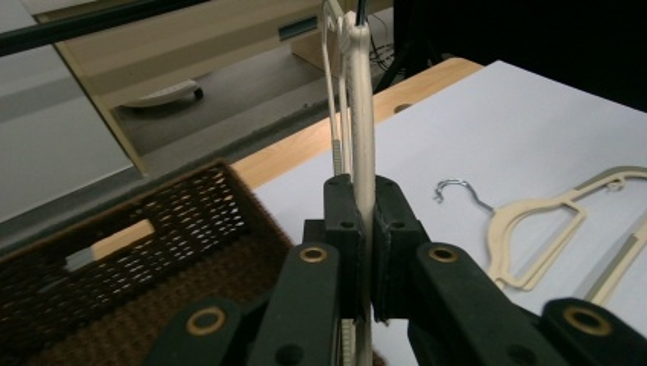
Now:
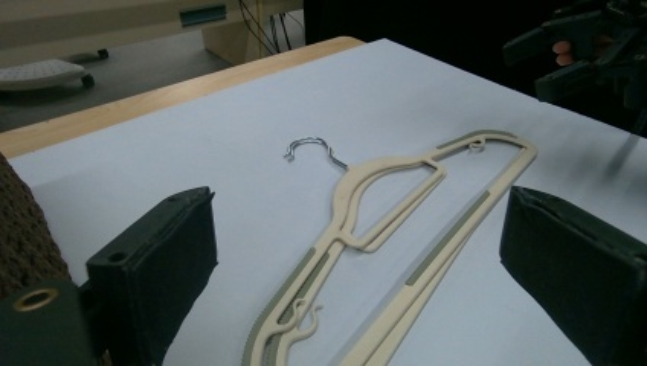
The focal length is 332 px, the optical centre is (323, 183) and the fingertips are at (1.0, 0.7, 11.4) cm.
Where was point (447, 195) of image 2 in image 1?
[591, 238]
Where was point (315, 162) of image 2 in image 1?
[461, 203]
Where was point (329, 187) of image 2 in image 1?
[479, 228]
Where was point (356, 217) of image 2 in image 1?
[509, 258]
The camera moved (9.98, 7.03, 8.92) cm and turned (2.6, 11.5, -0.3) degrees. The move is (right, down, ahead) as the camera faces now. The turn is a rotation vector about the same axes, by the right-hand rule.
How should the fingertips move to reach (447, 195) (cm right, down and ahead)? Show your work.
Same point in image 1: (591, 238)
Lens distortion: small
With the camera's turn undone = (591, 238) rotated by (-2.6, -11.5, 0.3) degrees = (496, 247)
Shift in y = 247 - 195 = 52 px
Pixels from centre = 247 - 183 = 64 px
Depth = (focal length · move down - pixels from centre · move ahead) / shift = (332 · 7.03 - 64 · 8.92) / 52 = (2333.96 - 570.88) / 52 = 1763.08 / 52 = 33.9 cm
Right of the camera = (x - centre x) · depth / focal length = (447 - 323) · 33.9 / 332 = 12.7 cm
Down from the camera = (y - centre y) · depth / focal length = (195 - 183) · 33.9 / 332 = 1.2 cm
Offset = (right, down, depth) - fingertips = (12.7, 1.2, 33.9) - (1.0, 0.7, 11.4) = (11.7, 0.5, 22.5) cm
Between the fingers? no
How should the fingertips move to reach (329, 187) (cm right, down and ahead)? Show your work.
Same point in image 1: (479, 228)
Lens distortion: small
With the camera's turn undone = (479, 228) rotated by (-2.6, -11.5, 0.3) degrees = (404, 240)
Shift in x = 404 - 329 = 75 px
Pixels from centre = 404 - 323 = 81 px
Depth = (focal length · move right - pixels from centre · move ahead) / shift = (332 · 9.98 - 81 · 8.92) / 75 = (3313.36 - 722.52) / 75 = 2590.84 / 75 = 34.5 cm
Right of the camera = (x - centre x) · depth / focal length = (329 - 323) · 34.5 / 332 = 0.6 cm
Down from the camera = (y - centre y) · depth / focal length = (187 - 183) · 34.5 / 332 = 0.4 cm
Offset = (right, down, depth) - fingertips = (0.6, 0.4, 34.5) - (1.0, 0.7, 11.4) = (-0.4, -0.3, 23.1) cm
Between the fingers? no
